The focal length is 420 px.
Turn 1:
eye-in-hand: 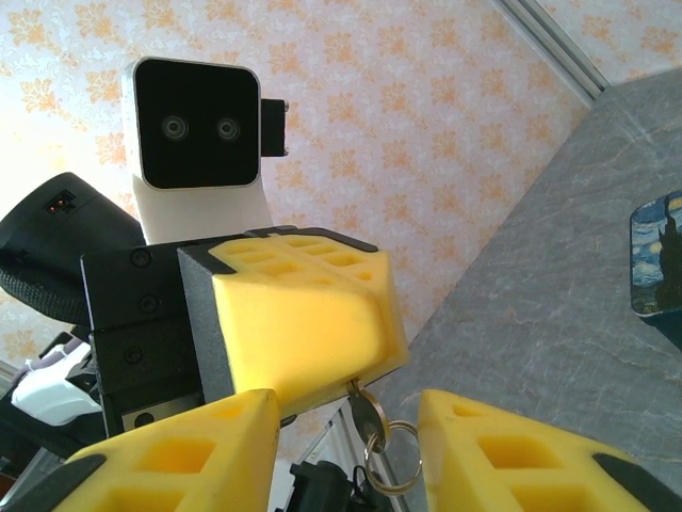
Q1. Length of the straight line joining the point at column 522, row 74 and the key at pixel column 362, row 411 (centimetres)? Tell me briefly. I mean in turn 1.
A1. 81.9cm or so.

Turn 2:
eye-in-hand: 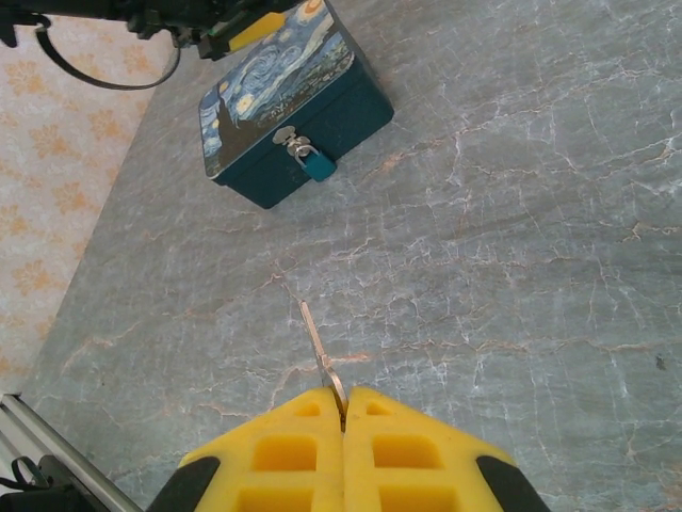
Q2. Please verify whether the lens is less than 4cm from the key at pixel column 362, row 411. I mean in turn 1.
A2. no

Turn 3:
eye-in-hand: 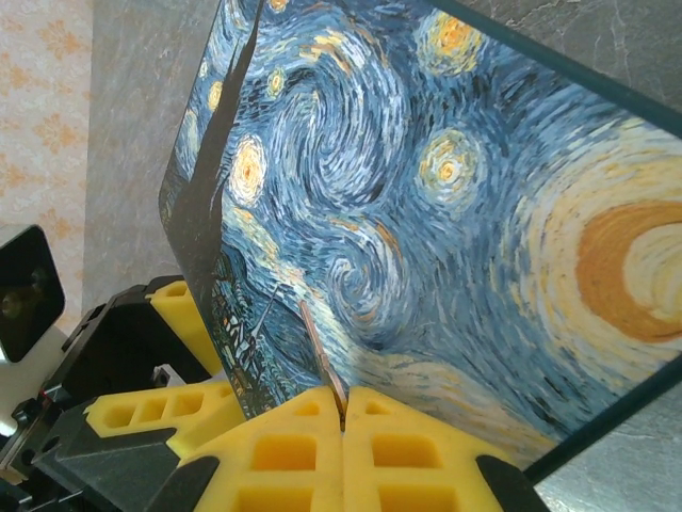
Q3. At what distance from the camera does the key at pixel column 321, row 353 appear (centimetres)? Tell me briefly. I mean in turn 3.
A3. About 10.8cm from the camera.

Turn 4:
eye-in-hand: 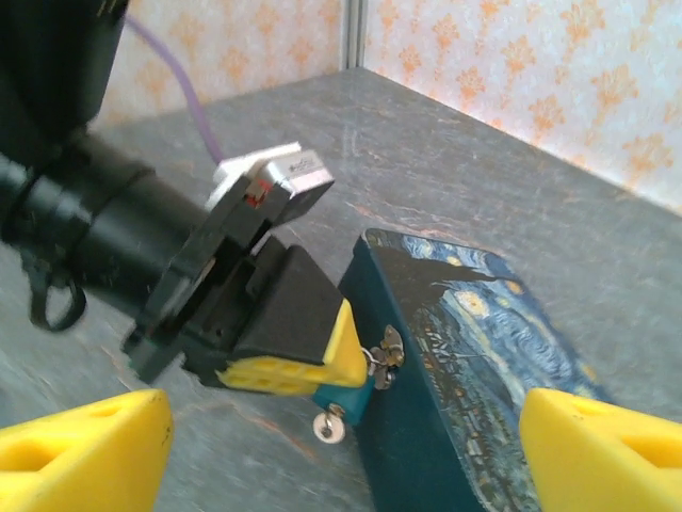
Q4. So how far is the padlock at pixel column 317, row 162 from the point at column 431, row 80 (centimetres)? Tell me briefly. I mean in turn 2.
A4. Straight line: 12.7cm.

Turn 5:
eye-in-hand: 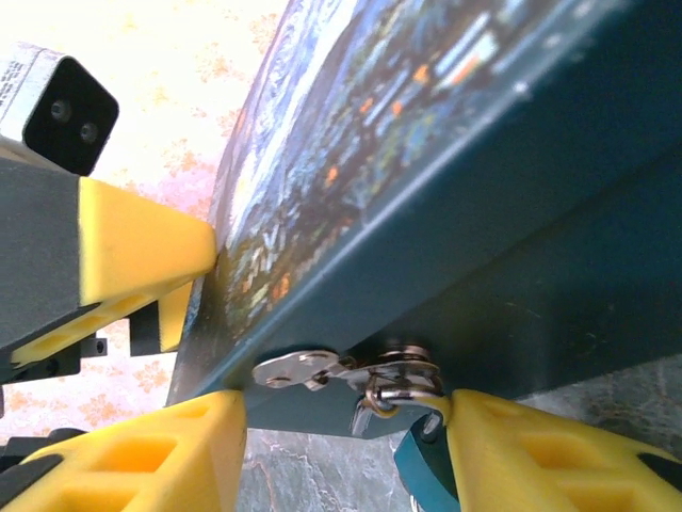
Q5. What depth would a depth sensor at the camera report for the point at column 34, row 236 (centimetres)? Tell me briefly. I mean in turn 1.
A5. It's 18.2cm away.

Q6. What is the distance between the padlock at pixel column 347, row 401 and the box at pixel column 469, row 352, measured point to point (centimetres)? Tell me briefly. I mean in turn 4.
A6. The distance is about 7.1cm.

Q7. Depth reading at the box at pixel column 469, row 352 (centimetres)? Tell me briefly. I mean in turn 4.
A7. It's 22.0cm away.

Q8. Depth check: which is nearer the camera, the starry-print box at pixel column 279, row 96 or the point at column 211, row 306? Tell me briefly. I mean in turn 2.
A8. The starry-print box at pixel column 279, row 96 is in front.

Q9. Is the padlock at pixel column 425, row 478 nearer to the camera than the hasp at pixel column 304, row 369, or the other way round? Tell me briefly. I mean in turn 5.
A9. The closer one is the hasp.

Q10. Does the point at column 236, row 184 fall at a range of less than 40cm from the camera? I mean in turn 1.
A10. yes

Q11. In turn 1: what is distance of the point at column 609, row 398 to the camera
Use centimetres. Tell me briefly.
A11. I'd say 38.4cm.

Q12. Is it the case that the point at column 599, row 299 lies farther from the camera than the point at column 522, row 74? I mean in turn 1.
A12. no

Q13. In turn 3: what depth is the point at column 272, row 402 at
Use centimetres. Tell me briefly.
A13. The camera is 12.4cm from the point at column 272, row 402.

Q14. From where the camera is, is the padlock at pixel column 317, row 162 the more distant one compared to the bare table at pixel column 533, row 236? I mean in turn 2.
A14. yes

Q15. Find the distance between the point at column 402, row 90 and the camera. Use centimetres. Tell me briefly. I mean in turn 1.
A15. The camera is 72.6cm from the point at column 402, row 90.

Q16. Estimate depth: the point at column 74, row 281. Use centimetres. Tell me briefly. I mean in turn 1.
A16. It's about 19.1cm away.

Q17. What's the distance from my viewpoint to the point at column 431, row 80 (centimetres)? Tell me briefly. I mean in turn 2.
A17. It's roughly 37.5cm from the lens.

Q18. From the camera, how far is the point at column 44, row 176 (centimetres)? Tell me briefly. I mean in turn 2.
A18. It's about 66.6cm away.

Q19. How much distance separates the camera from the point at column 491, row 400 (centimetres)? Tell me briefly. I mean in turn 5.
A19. 8.3cm, roughly.

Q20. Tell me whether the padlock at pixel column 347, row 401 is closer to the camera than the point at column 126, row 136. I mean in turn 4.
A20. yes

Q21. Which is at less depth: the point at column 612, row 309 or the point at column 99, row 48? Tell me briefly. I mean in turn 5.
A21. The point at column 612, row 309 is nearer.

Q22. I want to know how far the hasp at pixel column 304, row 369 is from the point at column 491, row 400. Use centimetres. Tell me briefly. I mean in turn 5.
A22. Approximately 3.8cm.

